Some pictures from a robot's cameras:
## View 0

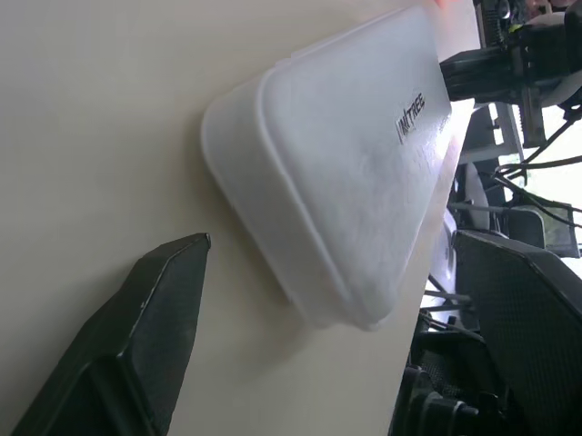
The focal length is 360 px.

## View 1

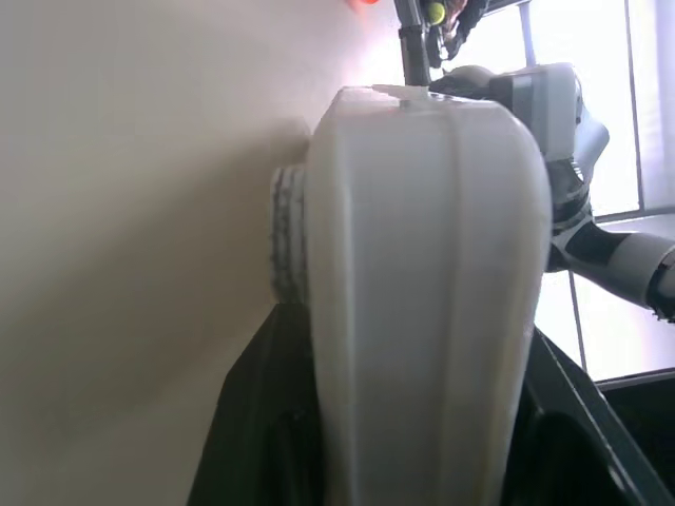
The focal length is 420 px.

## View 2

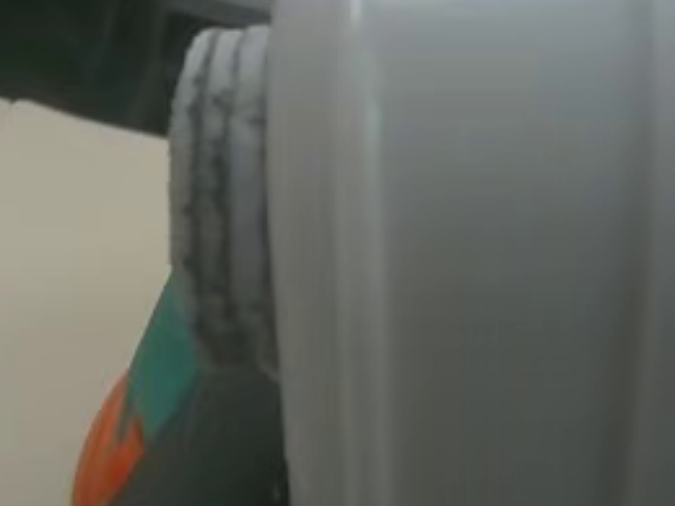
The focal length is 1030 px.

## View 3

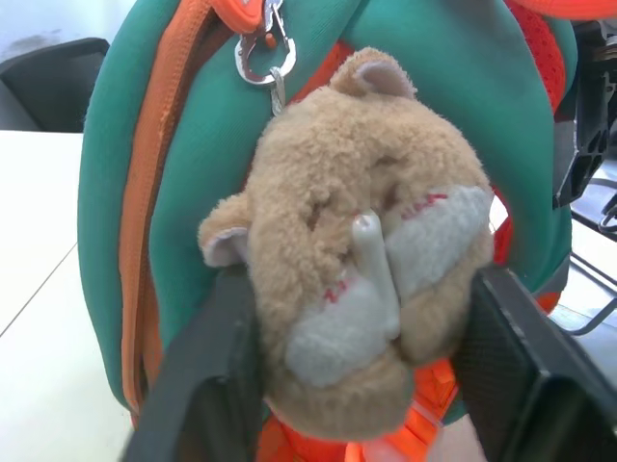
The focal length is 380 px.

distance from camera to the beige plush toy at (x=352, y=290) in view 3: 7.3 centimeters
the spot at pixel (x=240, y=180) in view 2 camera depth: 6.3 centimeters
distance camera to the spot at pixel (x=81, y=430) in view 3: 22.1 centimeters
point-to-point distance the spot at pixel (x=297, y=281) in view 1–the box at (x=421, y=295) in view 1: 2.0 centimeters
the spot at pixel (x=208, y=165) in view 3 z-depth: 8.7 centimeters
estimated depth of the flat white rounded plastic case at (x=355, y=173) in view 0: 10.2 centimeters
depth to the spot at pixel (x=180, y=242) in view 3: 9.1 centimeters
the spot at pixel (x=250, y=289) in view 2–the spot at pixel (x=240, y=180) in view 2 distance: 0.7 centimeters
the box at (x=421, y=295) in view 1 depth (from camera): 5.8 centimeters
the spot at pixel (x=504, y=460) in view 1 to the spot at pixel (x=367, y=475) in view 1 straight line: 2.0 centimeters
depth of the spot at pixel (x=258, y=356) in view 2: 6.5 centimeters
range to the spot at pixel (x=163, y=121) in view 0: 9.3 centimeters
